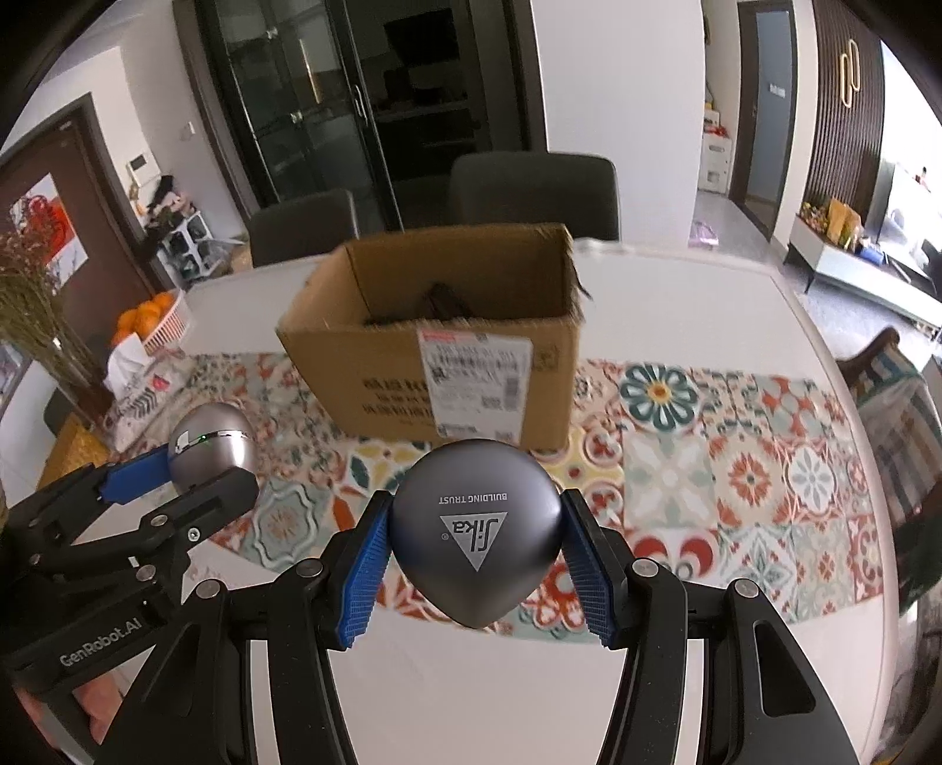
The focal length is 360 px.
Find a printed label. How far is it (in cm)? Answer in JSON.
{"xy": [476, 375], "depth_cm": 25.9}
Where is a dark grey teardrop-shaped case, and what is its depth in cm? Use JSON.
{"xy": [476, 519], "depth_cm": 9.9}
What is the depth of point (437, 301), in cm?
36.6
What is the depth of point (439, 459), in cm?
11.0
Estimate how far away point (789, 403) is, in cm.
31.6
